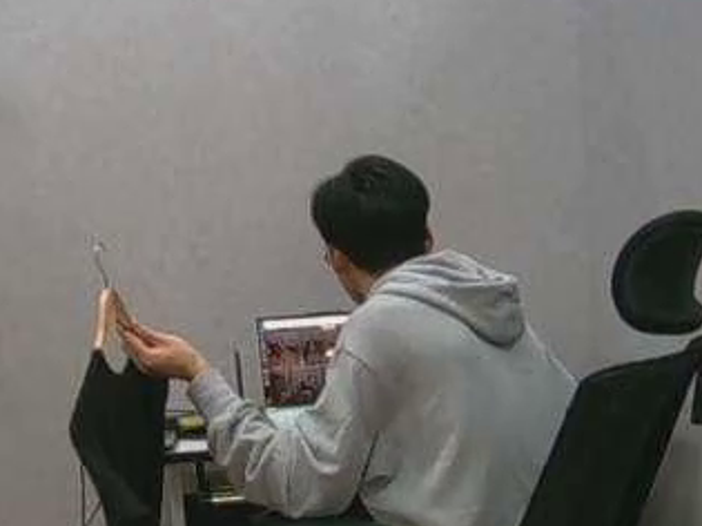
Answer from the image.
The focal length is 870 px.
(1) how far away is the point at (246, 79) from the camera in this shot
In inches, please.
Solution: approximately 94.1 in
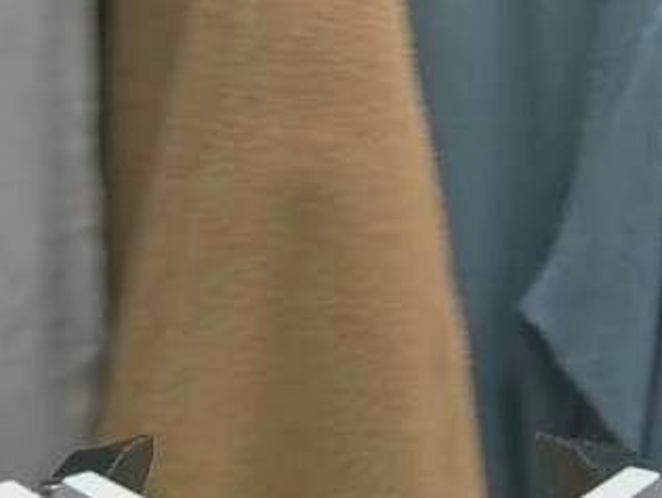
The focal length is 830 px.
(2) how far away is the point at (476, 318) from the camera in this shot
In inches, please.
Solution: approximately 22.1 in
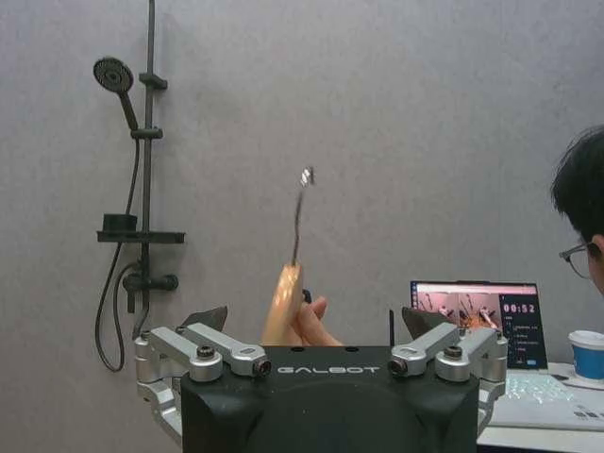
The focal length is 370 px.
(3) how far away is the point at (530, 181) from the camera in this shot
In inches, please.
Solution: approximately 46.5 in
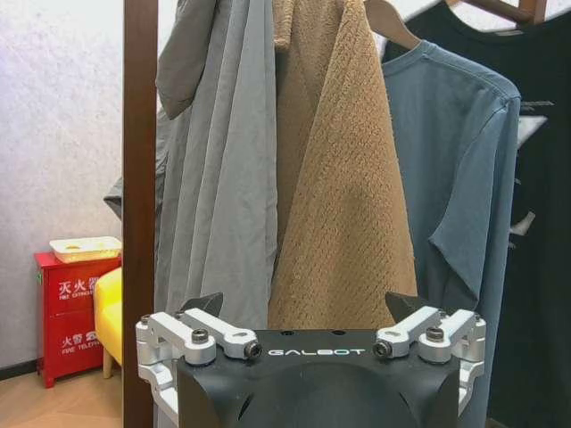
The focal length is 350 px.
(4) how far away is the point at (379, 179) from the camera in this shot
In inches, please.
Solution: approximately 10.8 in
